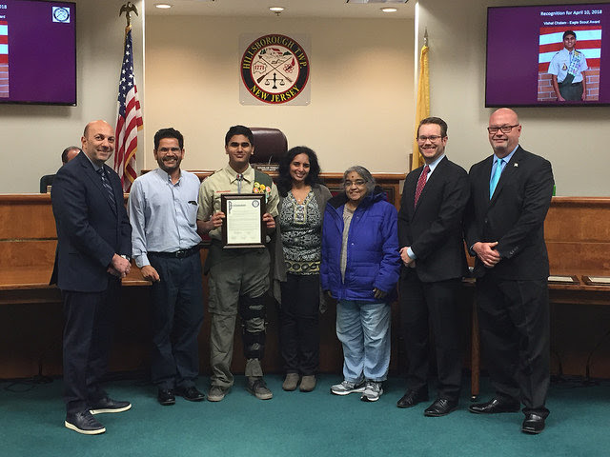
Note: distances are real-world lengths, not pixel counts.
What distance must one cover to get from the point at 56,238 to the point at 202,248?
0.93m

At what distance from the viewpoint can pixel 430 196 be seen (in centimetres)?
424

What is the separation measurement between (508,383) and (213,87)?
230 inches

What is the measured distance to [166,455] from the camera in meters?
3.58

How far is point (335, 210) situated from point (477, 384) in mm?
1348

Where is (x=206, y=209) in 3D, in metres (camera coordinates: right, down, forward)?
(-0.57, -0.11, 4.38)

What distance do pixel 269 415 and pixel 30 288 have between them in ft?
5.08

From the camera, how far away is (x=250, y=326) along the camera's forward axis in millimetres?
4555

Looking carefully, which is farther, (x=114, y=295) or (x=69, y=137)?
(x=69, y=137)

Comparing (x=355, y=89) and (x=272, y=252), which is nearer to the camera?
(x=272, y=252)

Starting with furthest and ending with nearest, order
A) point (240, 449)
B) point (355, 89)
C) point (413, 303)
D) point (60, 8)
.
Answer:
point (355, 89), point (60, 8), point (413, 303), point (240, 449)

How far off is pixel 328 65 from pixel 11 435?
635 centimetres

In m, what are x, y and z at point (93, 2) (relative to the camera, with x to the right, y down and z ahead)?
(-1.87, -2.01, 6.66)

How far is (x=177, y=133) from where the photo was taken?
4.29 metres

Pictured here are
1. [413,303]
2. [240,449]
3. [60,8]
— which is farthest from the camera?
[60,8]

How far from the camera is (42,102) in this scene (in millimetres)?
6512

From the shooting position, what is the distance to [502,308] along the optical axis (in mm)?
4160

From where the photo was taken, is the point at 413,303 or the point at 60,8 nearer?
the point at 413,303

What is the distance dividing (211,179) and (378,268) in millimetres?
1124

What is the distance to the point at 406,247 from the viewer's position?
434cm

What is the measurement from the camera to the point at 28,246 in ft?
15.7

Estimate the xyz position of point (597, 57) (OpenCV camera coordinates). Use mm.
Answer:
(2545, -1490, 6551)

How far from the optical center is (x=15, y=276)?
4504 millimetres
